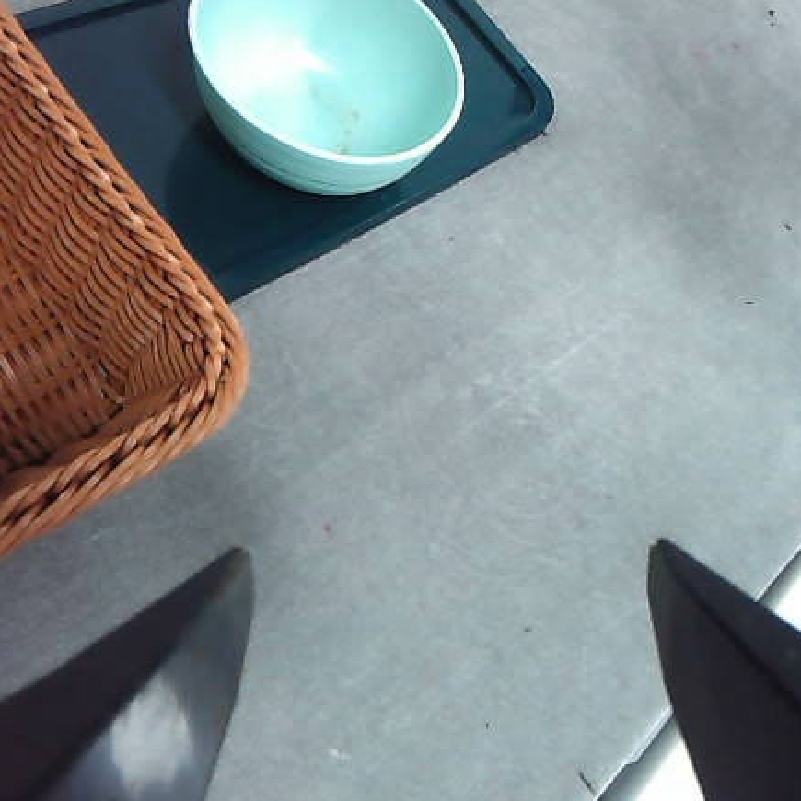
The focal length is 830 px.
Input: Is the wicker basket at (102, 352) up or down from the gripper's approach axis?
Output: down
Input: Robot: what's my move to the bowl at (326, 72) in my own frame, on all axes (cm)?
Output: 6.6 centimetres left, 6.2 centimetres up, 34.4 centimetres forward
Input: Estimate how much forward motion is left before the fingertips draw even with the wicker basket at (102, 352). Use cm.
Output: 19.5 centimetres
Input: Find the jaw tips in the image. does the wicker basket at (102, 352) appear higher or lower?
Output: higher
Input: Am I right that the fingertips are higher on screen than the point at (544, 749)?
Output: yes
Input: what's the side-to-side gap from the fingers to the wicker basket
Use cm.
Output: 13.4 centimetres left
